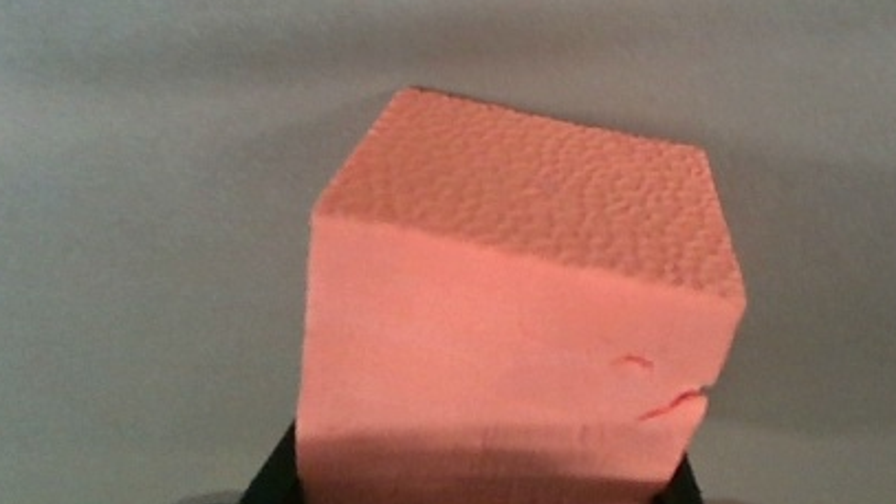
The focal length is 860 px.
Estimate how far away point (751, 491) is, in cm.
18.8
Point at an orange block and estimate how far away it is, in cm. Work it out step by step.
Position in the image: (525, 285)
Opposite edges: (307, 315), (702, 393)
Size in pixels = √((702 − 307)² + (393 − 315)²) = 403 px
Physical size ≈ 5.6 cm
Depth = focal length × physical size ÷ size in pixels = 860 × 5.6 ÷ 403 = 12.0 cm
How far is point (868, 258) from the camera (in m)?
0.166
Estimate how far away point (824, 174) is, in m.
0.160
